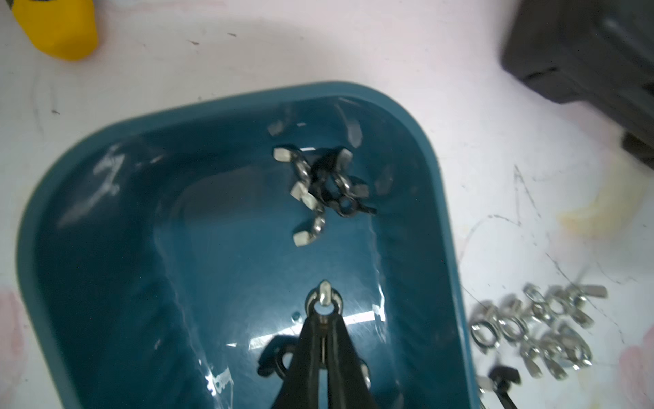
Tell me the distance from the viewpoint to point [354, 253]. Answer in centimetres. 17.1 cm.
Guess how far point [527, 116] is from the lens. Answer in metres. 0.197 m.
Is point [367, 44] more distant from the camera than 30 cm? No.
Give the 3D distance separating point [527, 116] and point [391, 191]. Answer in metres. 0.155 m.
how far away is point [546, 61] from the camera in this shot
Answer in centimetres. 15.7 cm.
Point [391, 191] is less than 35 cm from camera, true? Yes.
